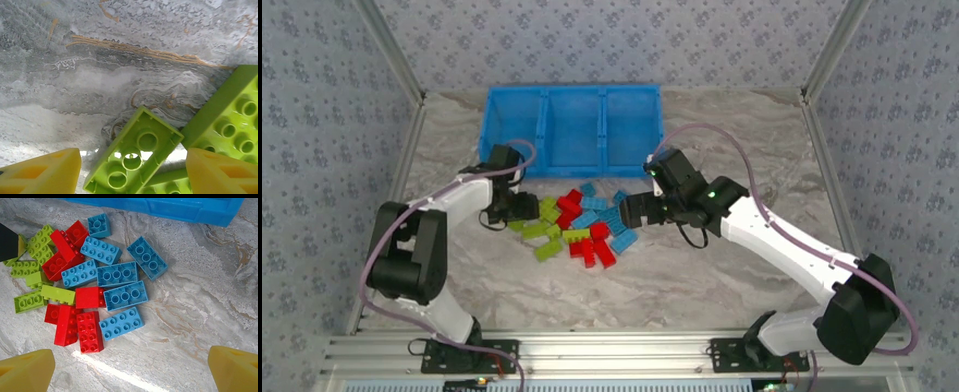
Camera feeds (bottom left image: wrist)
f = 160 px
(1) Does the light blue brick located at (121, 323) lie left or right of the jaws?
Solution: left
(2) fingertips to the light blue brick located at (121, 323), forward component along the tool axis only, in m? Round it.
Solution: 0.13
(3) Is the red brick located at (89, 331) left or right of the gripper, and by how much, in m? Round it.
Solution: left 0.06
(4) How much more forward travel do the fingers need to be level with the red brick located at (89, 331), in m? Round it.
Solution: 0.13
